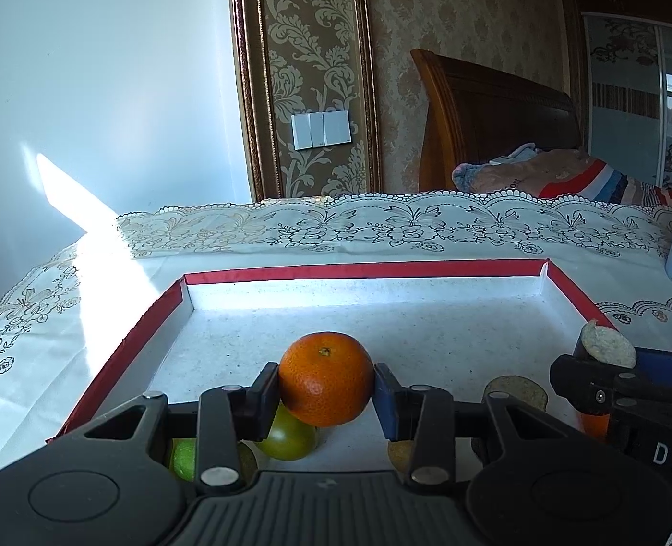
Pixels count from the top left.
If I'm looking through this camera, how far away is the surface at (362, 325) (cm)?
about 26.3 cm

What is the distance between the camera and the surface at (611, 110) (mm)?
about 2348 mm

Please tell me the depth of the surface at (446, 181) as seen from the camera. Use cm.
about 113.0 cm

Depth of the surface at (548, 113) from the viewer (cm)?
about 165.1 cm

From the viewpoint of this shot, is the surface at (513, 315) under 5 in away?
no

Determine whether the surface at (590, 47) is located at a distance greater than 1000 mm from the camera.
yes

